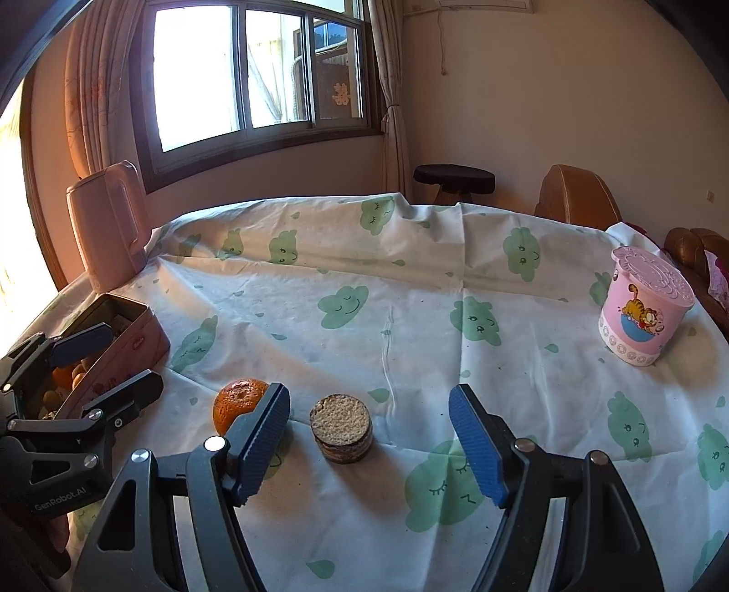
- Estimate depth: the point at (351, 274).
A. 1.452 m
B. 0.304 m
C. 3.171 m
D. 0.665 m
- B.
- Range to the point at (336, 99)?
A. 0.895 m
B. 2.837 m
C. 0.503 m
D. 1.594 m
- D.
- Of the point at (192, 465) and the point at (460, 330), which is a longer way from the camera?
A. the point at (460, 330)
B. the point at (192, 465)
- A.
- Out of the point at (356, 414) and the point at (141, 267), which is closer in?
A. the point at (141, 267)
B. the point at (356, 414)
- B.
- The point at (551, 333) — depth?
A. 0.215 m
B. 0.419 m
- A.
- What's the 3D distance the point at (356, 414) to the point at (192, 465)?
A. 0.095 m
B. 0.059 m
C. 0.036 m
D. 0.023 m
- A.
